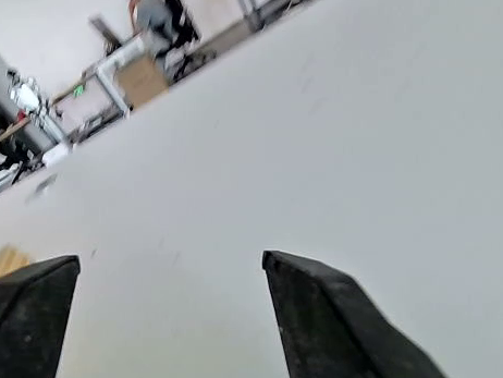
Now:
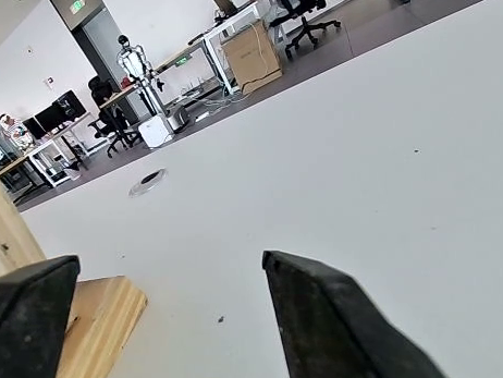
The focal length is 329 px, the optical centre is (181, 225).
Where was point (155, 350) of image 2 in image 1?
hidden
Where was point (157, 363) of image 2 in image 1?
hidden
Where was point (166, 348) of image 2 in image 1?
hidden
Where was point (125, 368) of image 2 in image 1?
hidden
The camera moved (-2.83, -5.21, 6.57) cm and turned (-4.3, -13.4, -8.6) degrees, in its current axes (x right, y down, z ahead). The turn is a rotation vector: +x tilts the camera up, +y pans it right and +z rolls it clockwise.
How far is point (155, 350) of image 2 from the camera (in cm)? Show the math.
Same point in image 1: hidden, so can't triangulate
Depth ≈ 19.3 cm
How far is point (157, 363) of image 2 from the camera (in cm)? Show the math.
Same point in image 1: hidden, so can't triangulate
Depth ≈ 18.3 cm
